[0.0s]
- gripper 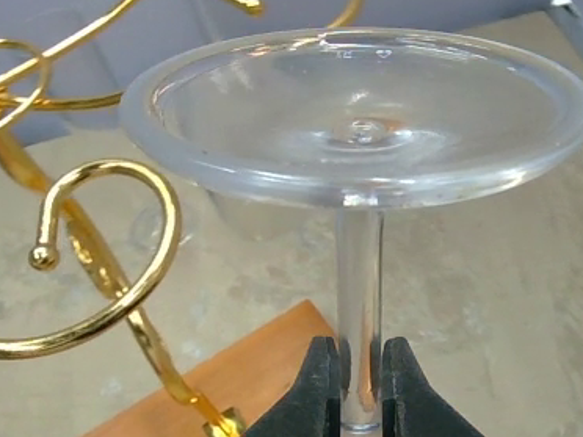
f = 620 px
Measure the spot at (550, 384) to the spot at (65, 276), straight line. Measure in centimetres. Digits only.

44.0

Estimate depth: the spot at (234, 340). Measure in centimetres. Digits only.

50.9

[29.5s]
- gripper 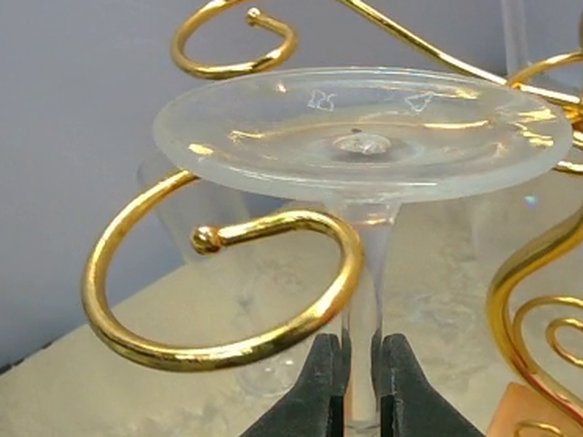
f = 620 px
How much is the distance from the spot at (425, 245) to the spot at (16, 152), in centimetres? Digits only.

37.3

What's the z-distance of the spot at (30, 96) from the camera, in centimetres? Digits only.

55.6

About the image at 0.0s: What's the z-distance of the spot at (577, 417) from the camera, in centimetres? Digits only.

40.2

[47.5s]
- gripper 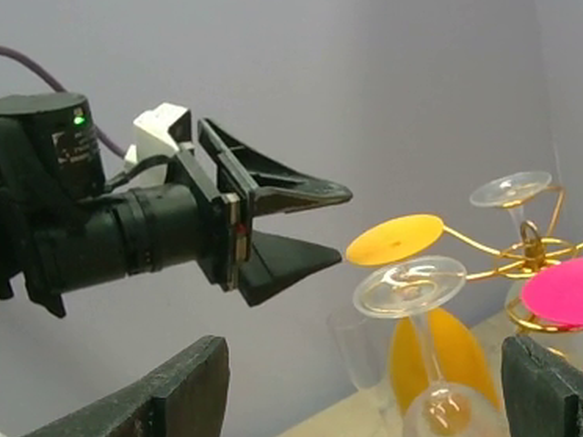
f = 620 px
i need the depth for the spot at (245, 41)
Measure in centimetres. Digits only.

81.0

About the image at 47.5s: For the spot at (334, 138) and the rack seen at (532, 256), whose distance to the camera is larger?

spot at (334, 138)

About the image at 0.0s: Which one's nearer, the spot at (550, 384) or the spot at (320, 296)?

spot at (550, 384)

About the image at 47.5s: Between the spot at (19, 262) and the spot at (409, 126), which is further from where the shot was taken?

spot at (409, 126)

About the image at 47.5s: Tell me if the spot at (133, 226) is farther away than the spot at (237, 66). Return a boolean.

false

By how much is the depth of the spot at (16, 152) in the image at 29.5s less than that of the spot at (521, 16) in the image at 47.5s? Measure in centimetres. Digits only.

35.9

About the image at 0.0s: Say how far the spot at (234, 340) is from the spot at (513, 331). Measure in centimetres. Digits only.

22.5

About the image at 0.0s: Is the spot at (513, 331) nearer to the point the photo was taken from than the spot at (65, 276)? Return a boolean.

true

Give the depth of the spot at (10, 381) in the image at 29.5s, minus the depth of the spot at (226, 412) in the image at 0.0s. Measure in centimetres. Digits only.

15.3

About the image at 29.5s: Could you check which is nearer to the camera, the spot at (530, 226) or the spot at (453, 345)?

spot at (453, 345)

